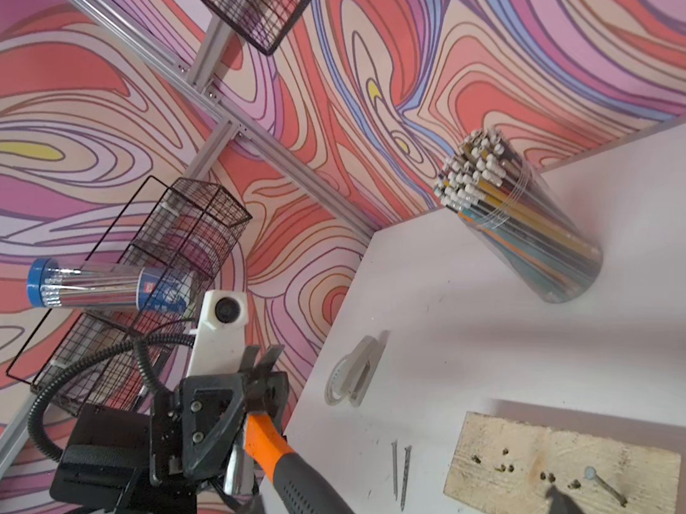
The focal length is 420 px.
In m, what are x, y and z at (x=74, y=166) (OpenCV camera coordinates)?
(-0.418, -0.132, 0.756)

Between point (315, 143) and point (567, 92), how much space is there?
1.614ft

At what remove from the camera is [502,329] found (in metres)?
0.492

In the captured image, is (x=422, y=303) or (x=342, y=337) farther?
(x=342, y=337)

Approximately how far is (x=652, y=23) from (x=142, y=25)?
2.618 feet

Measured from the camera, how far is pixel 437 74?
0.602 m

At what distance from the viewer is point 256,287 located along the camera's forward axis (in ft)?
2.864

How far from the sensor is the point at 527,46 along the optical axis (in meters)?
0.501

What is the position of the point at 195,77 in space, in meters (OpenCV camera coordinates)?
(-0.253, -0.295, 0.817)

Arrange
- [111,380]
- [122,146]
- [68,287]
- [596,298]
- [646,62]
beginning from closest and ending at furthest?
[596,298] → [646,62] → [68,287] → [111,380] → [122,146]

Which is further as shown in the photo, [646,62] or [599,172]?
[599,172]

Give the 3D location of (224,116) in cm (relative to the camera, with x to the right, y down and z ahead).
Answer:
(-21.8, -25.0, 86.8)

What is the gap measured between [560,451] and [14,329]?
74.7cm

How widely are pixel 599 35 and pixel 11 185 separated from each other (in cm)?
82.9

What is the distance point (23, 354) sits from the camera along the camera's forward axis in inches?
27.05

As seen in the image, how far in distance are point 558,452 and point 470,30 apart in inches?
18.57

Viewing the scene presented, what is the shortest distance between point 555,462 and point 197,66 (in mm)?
781

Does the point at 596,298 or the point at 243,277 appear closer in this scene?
the point at 596,298

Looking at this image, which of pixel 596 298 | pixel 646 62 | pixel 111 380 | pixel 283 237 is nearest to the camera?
pixel 596 298

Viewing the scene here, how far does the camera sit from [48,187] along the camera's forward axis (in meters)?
0.736

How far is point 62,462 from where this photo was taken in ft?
1.196

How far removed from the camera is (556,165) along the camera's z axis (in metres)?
0.597

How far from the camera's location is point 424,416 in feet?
1.724
